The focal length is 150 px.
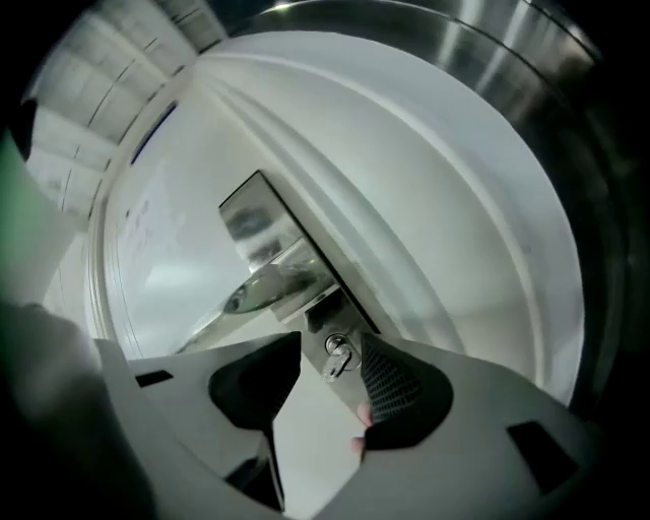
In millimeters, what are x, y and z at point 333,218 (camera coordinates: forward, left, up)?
(109, -6, 29)

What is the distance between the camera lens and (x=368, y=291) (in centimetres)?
12.7

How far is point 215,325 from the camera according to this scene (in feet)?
0.253

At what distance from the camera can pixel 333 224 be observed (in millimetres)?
109

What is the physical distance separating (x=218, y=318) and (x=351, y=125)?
0.163m

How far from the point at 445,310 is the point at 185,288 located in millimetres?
284

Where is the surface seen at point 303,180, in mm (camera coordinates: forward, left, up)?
(115, 18, 63)

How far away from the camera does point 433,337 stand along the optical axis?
3.55 inches

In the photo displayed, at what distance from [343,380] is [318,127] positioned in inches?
8.93

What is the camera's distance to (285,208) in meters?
0.143

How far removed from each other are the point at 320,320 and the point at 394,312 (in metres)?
0.060

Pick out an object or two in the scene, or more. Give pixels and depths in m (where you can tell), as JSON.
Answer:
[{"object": "key", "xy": [337, 361]}, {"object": "lever handle", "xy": [266, 287], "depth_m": 0.079}]

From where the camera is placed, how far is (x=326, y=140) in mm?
106

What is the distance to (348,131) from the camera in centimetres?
9.9

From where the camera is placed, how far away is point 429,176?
0.277 feet

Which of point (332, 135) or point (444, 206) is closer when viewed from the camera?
point (444, 206)

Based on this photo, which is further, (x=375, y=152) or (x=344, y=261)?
(x=344, y=261)
